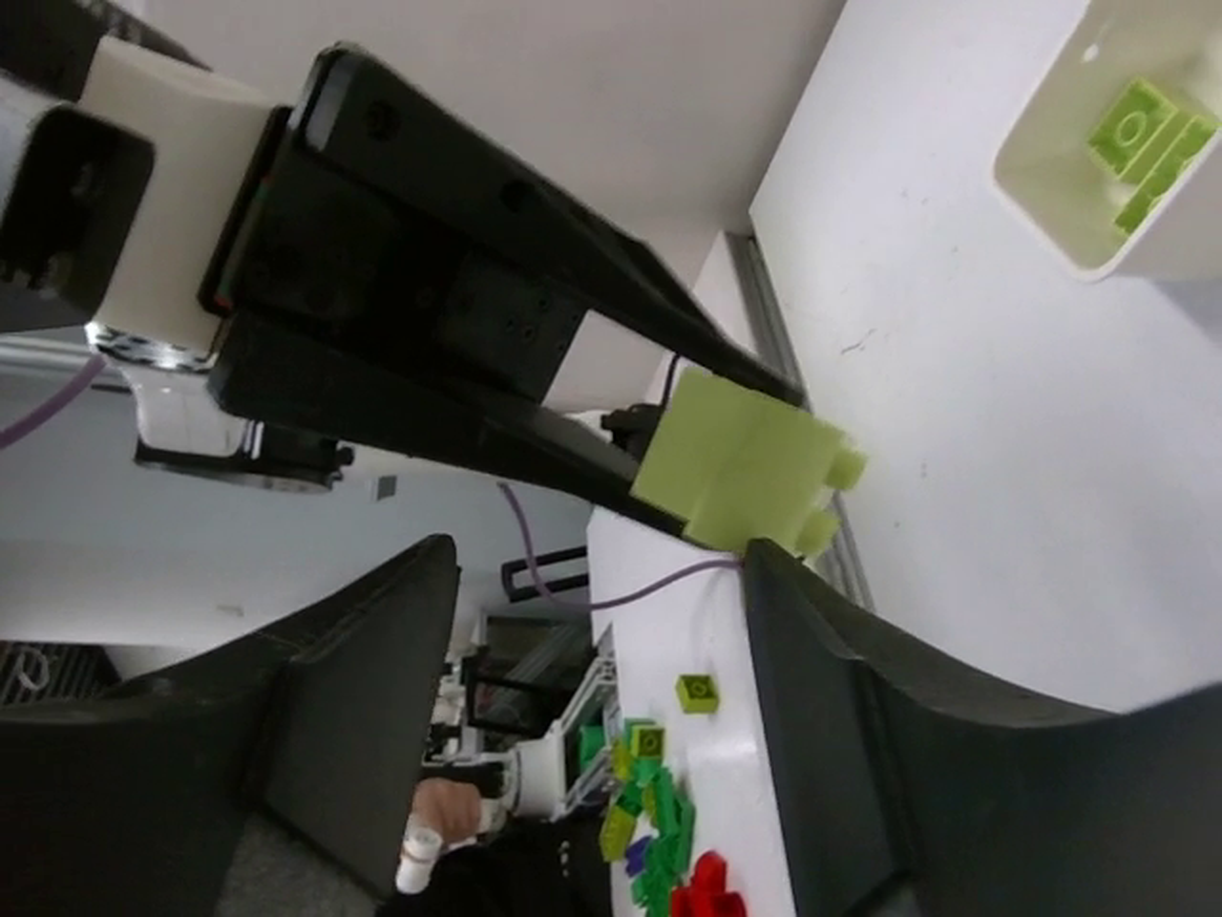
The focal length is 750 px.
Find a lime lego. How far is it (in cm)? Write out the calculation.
Position in the image: (745, 461)
Edge pixels: (716, 548), (780, 401)
Size in pixels = √((780 - 716)² + (548 - 401)²) = 160 px
Real size ≈ 3.6 cm
Distance = focal length · real size / size in pixels = 750 · 3.6 / 160 = 16.9 cm
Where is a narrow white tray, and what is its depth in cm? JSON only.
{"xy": [1070, 213], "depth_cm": 32.1}
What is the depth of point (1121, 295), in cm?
33.2
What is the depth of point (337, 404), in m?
0.17
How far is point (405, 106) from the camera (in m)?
0.15
